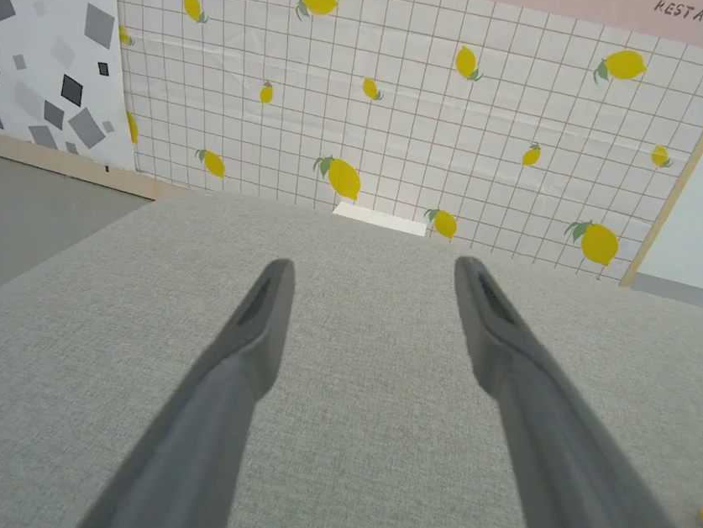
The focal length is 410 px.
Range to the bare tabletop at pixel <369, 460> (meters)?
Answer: 0.215 m.
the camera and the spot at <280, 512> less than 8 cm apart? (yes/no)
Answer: No.
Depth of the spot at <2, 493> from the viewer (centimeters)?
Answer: 18.3 cm.
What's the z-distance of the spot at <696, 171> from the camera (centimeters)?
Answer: 92.5 cm.
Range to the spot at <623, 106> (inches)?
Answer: 29.4 in.
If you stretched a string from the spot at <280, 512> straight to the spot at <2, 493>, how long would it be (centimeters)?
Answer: 12.5 cm.
